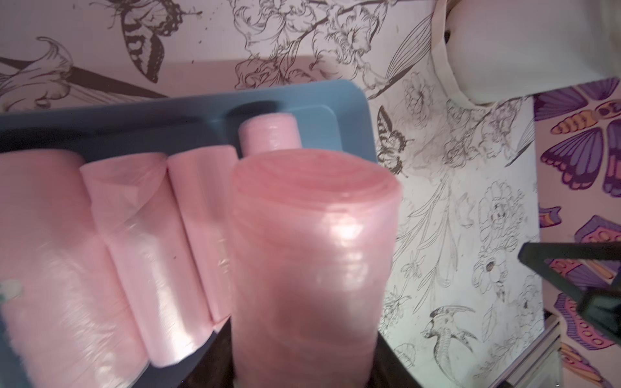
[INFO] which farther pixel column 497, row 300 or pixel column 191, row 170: Pixel column 497, row 300
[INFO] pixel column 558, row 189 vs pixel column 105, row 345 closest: Pixel column 105, row 345
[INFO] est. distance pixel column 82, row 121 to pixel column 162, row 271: 9 cm
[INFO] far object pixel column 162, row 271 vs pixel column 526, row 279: Pixel column 526, row 279
